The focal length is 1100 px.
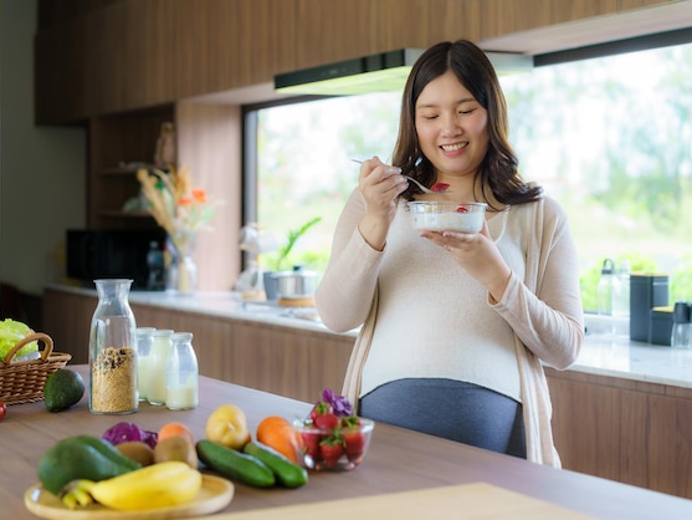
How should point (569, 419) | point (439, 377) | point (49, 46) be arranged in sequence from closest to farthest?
1. point (439, 377)
2. point (569, 419)
3. point (49, 46)

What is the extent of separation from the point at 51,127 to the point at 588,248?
4107 millimetres

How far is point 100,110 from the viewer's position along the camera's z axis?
20.1ft

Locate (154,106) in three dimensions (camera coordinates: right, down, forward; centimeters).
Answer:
(-99, -79, 567)

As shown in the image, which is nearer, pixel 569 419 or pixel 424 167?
pixel 424 167

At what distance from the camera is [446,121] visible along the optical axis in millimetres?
2145

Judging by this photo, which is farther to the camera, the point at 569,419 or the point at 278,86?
the point at 278,86

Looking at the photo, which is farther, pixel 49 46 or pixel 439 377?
pixel 49 46

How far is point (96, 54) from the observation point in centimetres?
616

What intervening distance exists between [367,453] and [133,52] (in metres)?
4.36

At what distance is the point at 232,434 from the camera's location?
5.49 ft

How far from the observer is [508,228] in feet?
7.12

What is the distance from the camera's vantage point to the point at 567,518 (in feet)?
4.62

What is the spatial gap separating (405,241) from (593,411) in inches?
40.6

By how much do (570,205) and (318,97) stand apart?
62.3 inches

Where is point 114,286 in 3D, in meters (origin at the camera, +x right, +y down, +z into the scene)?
(-0.45, 0.05, 2.14)

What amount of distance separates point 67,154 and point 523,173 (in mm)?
3753

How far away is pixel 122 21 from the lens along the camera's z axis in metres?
5.87

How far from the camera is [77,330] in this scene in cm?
593

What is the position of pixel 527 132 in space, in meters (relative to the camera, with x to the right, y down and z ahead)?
(0.68, -0.48, 4.12)

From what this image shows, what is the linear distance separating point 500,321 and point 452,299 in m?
0.10

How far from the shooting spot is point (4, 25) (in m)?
6.75

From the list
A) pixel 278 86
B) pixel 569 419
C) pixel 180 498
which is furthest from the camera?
pixel 278 86
